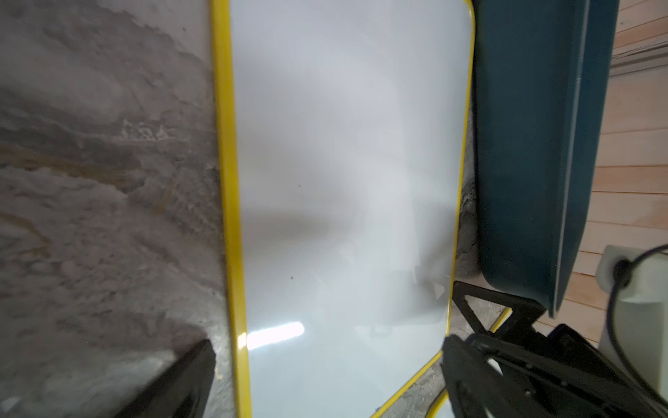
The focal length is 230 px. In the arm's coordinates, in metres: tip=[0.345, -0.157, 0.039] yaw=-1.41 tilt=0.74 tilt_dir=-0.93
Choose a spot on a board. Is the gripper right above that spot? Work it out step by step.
Board: pixel (342, 180)
Going straight down, the gripper lands at: (292, 315)
Error right in the picture ≈ 0.031 m
Error up in the picture ≈ 0.061 m
Picture right, in the arm's axes = (cos(yaw), sin(yaw)) = (cos(-1.41), sin(-1.41)) = (0.160, -0.987)
Picture up, in the arm's axes = (-sin(yaw), cos(yaw)) = (0.987, 0.160)
Move = error right · picture right + error up · picture up = 0.031 · (0.160, -0.987) + 0.061 · (0.987, 0.160) = (0.065, -0.021) m
Target = tip + move = (0.345, -0.157) + (0.065, -0.021) = (0.410, -0.178) m
Distance to move = √(0.065² + (-0.021)²) = 0.068 m
Lined up (within 0.02 m)? 0.068 ≥ 0.02, so no
